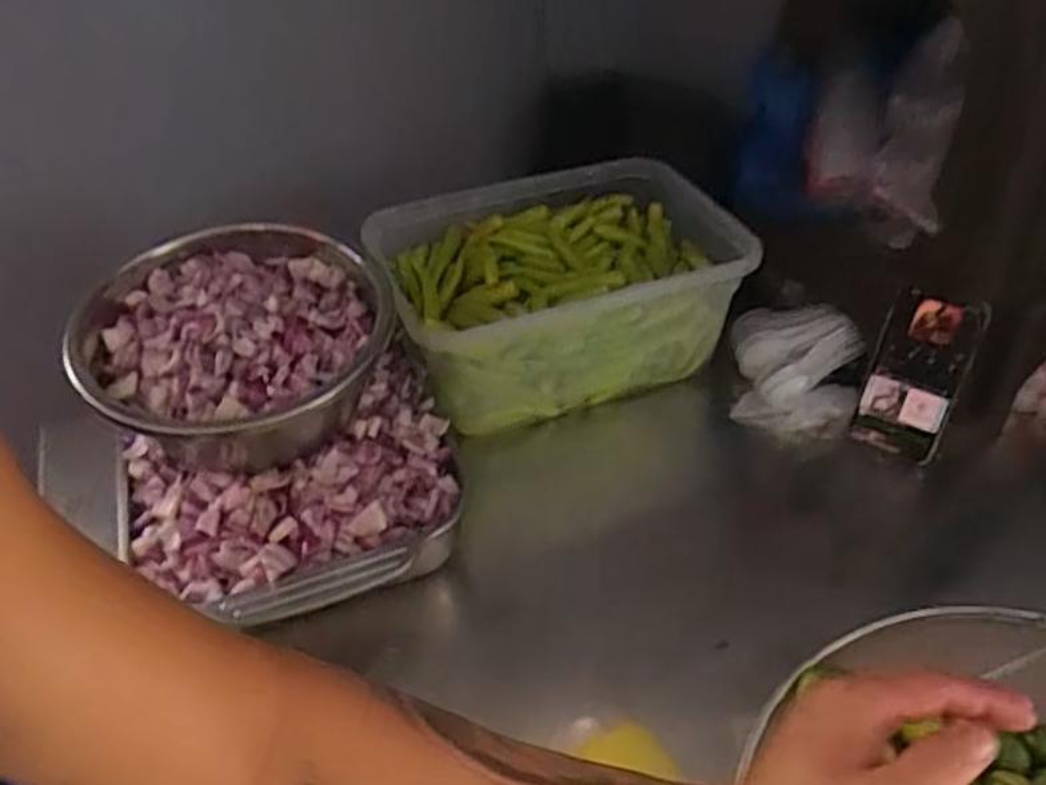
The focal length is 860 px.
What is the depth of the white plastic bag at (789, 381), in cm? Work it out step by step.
Opposite edges: (730, 344), (866, 344)
Actual span across the line of sight: about 13.9 cm
Span in the image = 866 - 730 = 136 px
Depth = focal length * actual span / span in the image = 860 * 13.9 / 136 = 87.9 cm
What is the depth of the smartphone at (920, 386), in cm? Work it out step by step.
Opposite edges: (947, 299), (885, 451)
Actual span across the line of sight: about 15.1 cm
Span in the image = sqrt((947 - 885)^2 + (451 - 299)^2) = 164 px
Depth = focal length * actual span / span in the image = 860 * 15.1 / 164 = 79.2 cm
